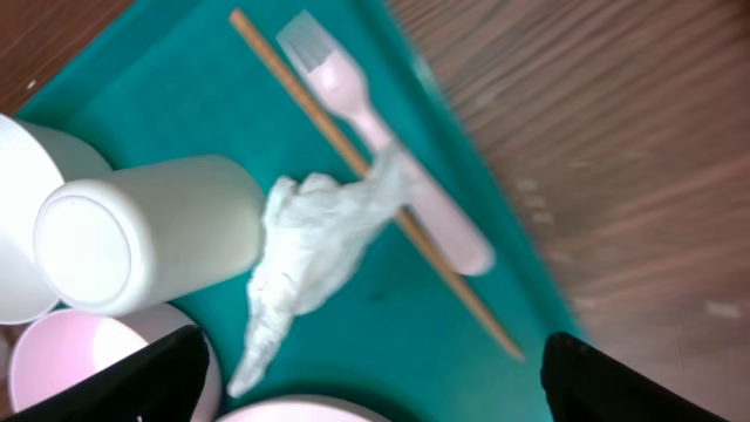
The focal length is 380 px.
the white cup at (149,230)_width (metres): 0.060
